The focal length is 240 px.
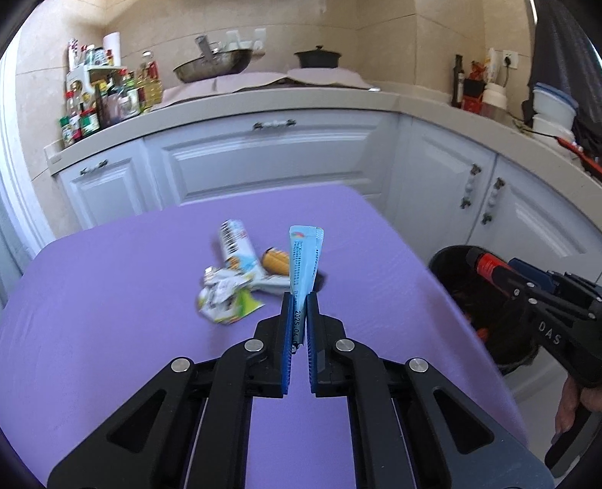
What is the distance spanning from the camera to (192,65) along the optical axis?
0.566 m

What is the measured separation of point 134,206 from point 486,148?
997 millimetres

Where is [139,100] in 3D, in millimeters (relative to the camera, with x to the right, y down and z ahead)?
(-632, -560, 630)

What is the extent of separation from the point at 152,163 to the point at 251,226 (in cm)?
49.6

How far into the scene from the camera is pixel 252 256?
0.260 metres

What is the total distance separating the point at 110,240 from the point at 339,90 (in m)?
0.668

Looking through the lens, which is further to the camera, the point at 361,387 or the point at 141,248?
the point at 141,248

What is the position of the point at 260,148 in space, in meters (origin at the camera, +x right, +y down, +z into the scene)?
(-0.119, -0.281, 0.644)

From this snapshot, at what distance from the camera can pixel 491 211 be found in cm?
39.3

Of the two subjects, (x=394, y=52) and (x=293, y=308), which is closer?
(x=293, y=308)

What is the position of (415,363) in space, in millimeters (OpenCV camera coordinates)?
(38, 40, 64)

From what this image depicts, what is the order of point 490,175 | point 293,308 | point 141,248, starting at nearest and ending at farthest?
point 293,308 < point 141,248 < point 490,175

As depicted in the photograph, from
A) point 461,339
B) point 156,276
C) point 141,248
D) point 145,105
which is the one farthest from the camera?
point 145,105

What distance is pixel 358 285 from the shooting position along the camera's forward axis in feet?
0.802

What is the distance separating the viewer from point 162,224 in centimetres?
34.8

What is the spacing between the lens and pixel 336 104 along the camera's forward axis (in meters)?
0.589

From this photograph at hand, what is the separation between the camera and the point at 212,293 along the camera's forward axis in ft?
0.697

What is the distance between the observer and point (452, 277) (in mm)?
422

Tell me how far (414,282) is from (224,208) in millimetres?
309

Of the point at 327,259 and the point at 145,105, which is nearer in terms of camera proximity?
the point at 327,259

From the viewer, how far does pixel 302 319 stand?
0.113 meters

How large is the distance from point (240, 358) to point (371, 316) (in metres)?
0.171
